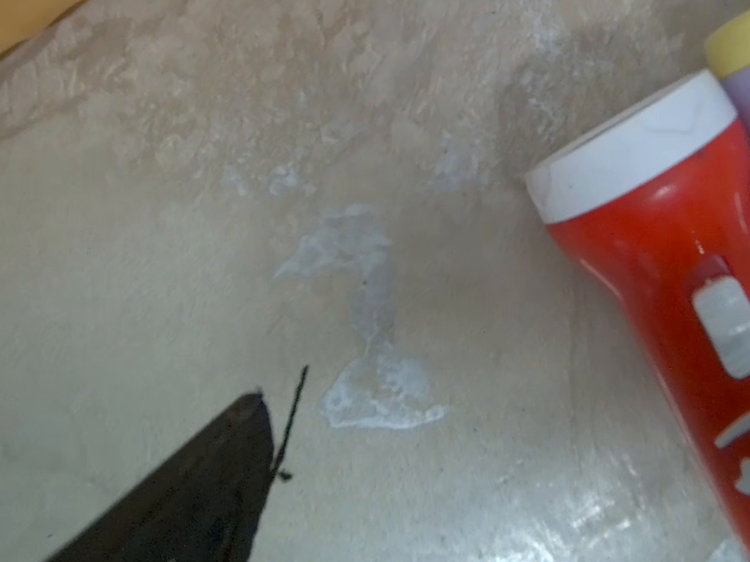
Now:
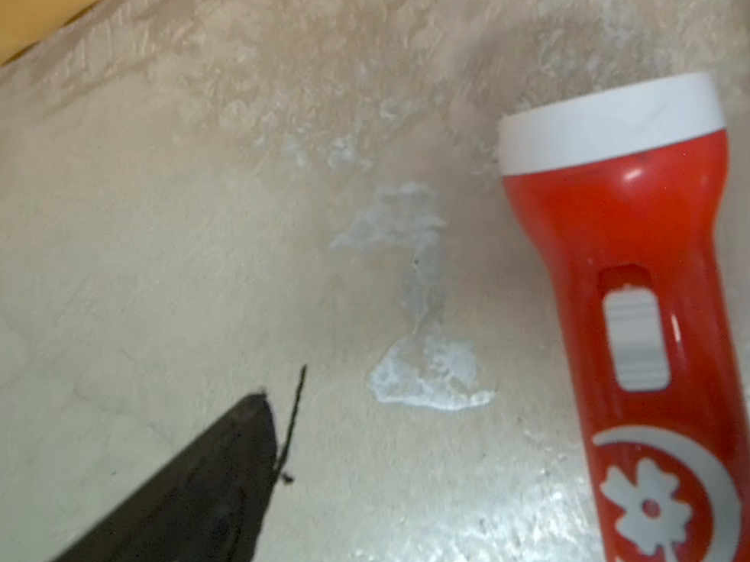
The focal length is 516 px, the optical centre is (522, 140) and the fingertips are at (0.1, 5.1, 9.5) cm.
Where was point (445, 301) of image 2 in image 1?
[395, 319]
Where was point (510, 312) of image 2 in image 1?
[461, 325]
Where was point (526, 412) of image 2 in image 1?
[481, 422]
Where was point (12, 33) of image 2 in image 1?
out of view
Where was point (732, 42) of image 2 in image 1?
[655, 50]
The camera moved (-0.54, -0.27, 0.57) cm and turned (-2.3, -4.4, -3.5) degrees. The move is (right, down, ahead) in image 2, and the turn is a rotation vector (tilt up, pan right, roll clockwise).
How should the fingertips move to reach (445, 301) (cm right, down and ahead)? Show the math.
In image 1: (395, 319)
Lens distortion: small
Without the rotation = (395, 319) rotated by (2.3, 4.4, 3.5) degrees = (428, 287)
Shift in x = 428 − 445 = -17 px
Pixels from centre = 428 − 522 = -94 px
Depth = (focal length × move right − pixels from centre × move ahead) / shift = (516 × (-0.54) − (-94) × 0.57) / (-17) = (-278.64 − (-53.58)) / (-17) = -225.06 / (-17) = 13.2 cm
Right of the camera ≈ -2.0 cm
Down from the camera ≈ 3.8 cm
From the fingertips = (right, down, depth) − fingertips = (-2.0, 3.8, 13.2) − (0.1, 5.1, 9.5) = (-2.1, -1.3, 3.7) cm
Between the fingers? no
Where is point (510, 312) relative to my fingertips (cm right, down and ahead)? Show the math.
In image 1: (461, 325)
Lens distortion: small
Without the rotation = (461, 325) rotated by (2.3, 4.4, 3.5) degrees = (491, 298)
Shift in x = 491 − 510 = -19 px
Pixels from centre = 491 − 522 = -31 px
Depth = (focal length × move right − pixels from centre × move ahead) / shift = (516 × (-0.54) − (-31) × 0.57) / (-19) = (-278.64 − (-17.67)) / (-19) = -260.97 / (-19) = 13.7 cm
Right of the camera ≈ -0.3 cm
Down from the camera ≈ 4.3 cm
From the fingertips = (right, down, depth) − fingertips = (-0.3, 4.3, 13.7) − (0.1, 5.1, 9.5) = (-0.4, -0.8, 4.2) cm
Between the fingers? no
